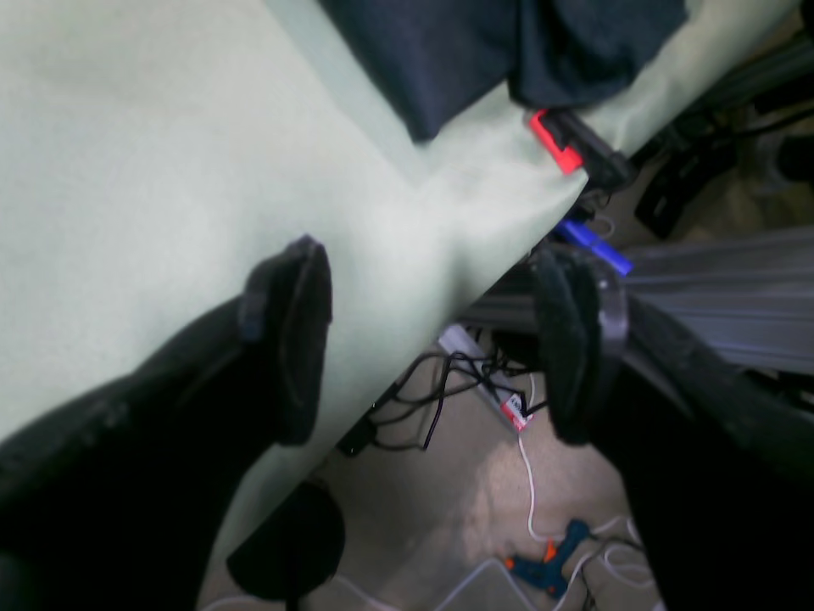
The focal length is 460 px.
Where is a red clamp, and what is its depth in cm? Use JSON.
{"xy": [566, 155], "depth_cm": 22.4}
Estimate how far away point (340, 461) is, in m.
0.932
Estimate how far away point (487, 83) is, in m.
0.196
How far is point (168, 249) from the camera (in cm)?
17.1
